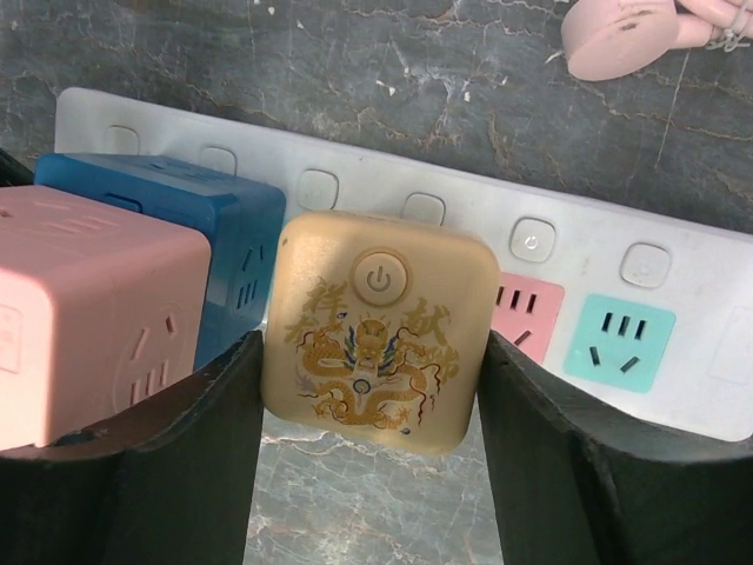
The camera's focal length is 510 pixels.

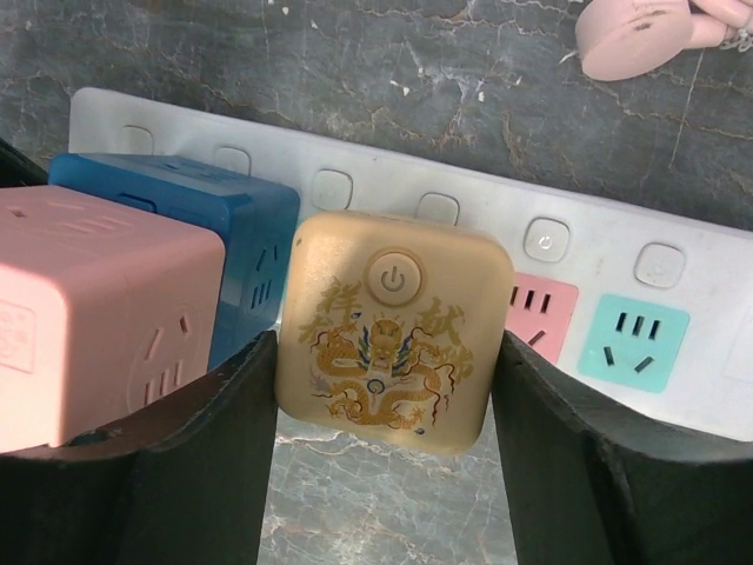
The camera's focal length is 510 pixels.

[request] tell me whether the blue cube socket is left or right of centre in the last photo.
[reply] Left.
